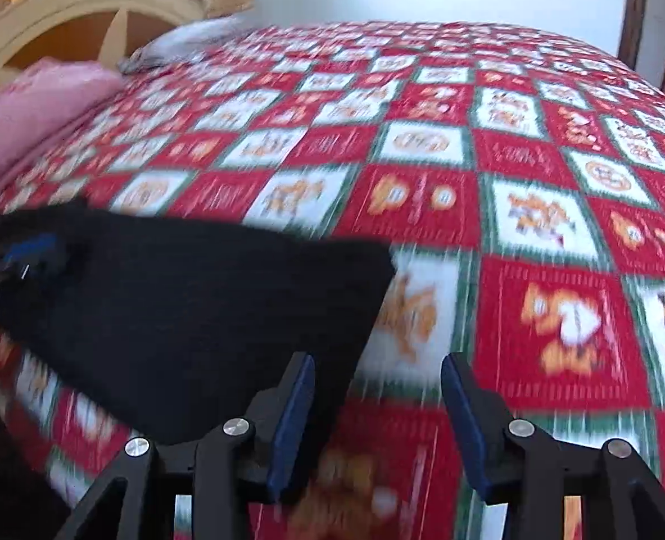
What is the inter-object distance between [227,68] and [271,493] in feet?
2.628

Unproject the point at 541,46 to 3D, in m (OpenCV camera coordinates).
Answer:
(0.544, -0.616, 0.672)

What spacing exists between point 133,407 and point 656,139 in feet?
2.035

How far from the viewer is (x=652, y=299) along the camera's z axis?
13.8cm

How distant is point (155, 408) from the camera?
0.149 metres

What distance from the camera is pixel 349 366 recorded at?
0.154m

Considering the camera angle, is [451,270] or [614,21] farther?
[614,21]

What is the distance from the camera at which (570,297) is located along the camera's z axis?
0.156 metres

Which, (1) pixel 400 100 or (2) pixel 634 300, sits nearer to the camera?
(2) pixel 634 300

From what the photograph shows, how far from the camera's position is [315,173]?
0.280 m

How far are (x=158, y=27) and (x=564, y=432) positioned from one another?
1710mm

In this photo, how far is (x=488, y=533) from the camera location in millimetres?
93

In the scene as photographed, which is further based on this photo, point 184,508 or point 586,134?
point 586,134

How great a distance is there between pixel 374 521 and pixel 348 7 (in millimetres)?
2291

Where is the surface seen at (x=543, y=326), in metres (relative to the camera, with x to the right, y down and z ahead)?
(0.104, 0.028, 0.148)

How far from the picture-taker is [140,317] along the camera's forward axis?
7.38 inches

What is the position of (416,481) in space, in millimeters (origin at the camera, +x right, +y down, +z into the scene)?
(31, 84, 116)

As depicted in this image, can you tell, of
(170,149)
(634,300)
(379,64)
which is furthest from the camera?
(379,64)

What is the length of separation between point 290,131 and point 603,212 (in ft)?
1.030

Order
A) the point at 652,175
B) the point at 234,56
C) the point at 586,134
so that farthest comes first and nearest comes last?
the point at 234,56 → the point at 586,134 → the point at 652,175

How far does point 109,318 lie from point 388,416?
0.585ft

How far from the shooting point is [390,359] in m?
0.155

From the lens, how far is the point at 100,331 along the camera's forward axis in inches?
7.27
